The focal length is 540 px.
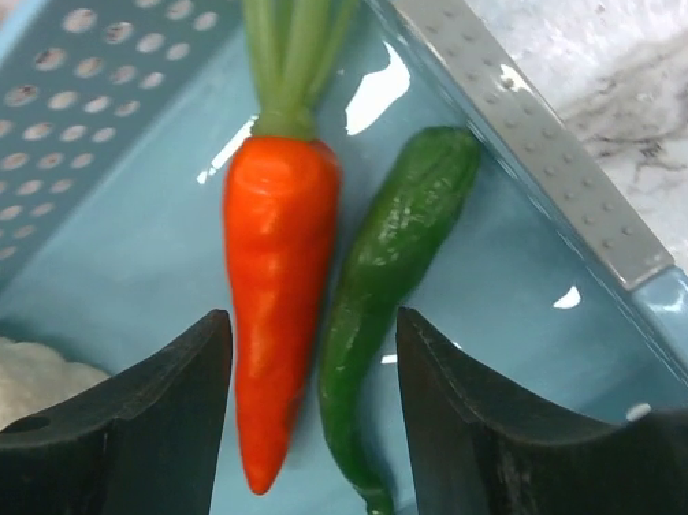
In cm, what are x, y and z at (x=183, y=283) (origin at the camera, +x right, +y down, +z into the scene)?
(-6.9, 1.1, 23.1)

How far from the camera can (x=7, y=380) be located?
0.635 ft

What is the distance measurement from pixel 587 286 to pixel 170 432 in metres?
0.153

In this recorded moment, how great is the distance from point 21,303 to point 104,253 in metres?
0.058

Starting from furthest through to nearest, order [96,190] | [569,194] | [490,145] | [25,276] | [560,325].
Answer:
[25,276]
[96,190]
[560,325]
[490,145]
[569,194]

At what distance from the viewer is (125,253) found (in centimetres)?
23.5

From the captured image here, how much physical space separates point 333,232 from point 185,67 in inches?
3.32

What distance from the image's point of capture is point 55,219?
231 millimetres

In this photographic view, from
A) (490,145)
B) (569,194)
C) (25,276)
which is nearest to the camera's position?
(569,194)

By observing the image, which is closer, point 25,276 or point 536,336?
point 536,336

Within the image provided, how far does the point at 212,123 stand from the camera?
0.696 ft

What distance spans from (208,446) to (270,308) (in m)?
0.072

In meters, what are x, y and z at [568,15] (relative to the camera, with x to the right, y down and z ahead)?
(0.074, -0.080, 0.176)

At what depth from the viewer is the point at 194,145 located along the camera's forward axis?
0.708ft

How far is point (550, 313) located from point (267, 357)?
10.3cm

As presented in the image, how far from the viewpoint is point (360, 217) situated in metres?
0.204

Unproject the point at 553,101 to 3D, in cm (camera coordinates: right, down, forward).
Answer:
(7.1, -5.3, 18.3)

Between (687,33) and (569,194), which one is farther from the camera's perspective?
(687,33)

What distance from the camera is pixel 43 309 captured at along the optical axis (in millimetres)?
254

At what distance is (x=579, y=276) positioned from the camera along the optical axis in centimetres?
18.9

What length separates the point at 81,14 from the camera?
0.141 m

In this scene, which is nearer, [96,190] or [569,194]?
[569,194]

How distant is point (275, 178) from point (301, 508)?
15.5cm
